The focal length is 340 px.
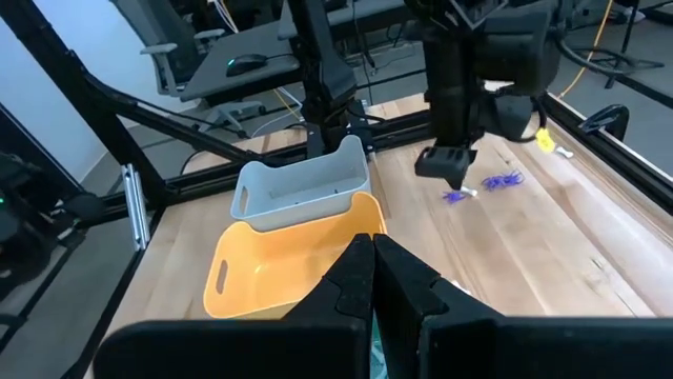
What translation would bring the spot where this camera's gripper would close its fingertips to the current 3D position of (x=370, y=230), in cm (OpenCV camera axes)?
(2.6, 3.5, 33.4)

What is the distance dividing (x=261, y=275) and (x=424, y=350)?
435mm

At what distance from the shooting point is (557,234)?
0.405 metres

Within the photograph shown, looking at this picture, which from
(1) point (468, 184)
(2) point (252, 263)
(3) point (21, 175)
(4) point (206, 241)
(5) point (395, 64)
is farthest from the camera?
(5) point (395, 64)

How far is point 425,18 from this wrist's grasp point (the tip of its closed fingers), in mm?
301

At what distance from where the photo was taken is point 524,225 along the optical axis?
42.7 centimetres

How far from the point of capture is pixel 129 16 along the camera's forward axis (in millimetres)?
2300

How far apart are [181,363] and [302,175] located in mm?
529

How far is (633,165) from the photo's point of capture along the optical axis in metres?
0.440

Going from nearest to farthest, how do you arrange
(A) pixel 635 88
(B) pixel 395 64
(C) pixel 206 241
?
1. (C) pixel 206 241
2. (A) pixel 635 88
3. (B) pixel 395 64

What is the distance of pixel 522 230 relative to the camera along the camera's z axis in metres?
0.422

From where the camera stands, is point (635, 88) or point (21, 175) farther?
point (635, 88)

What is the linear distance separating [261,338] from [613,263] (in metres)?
0.447

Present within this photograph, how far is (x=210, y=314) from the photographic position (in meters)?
0.341

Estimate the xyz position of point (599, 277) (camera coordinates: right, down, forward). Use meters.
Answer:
(0.270, 0.093, 0.354)

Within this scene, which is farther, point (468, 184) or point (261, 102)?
point (261, 102)

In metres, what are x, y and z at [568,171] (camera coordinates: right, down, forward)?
(0.319, -0.025, 0.478)

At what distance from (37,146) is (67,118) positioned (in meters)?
0.532

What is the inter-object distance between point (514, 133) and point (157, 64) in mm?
2652

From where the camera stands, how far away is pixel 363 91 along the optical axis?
2.852 metres

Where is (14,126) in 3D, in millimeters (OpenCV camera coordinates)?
(-2130, -401, 2178)

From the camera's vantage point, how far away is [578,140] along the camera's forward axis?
0.519 m

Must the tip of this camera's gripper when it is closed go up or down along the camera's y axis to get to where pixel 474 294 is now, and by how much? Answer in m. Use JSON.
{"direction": "down", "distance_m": 0.098}

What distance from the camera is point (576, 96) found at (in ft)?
6.907

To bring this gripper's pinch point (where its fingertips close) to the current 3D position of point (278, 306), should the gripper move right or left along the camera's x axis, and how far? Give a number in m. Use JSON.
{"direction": "left", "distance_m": 0.073}

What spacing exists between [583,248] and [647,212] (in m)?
0.097

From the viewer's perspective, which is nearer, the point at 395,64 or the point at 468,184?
the point at 468,184
